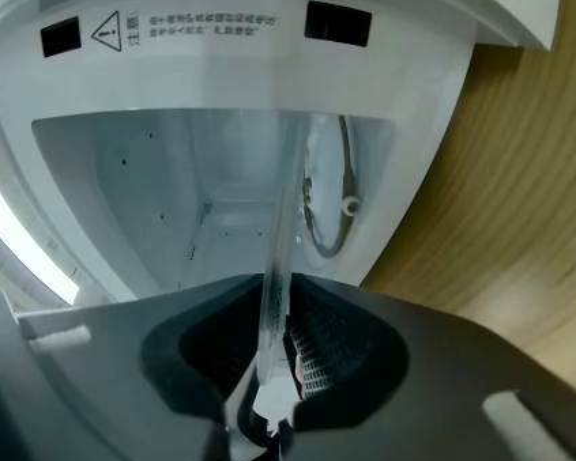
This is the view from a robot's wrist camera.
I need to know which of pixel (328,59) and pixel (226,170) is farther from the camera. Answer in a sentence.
Pixel (226,170) is more distant.
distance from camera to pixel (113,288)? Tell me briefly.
Approximately 0.163 metres.
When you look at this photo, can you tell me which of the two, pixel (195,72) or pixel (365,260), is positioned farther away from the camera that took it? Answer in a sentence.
Pixel (365,260) lies farther out.
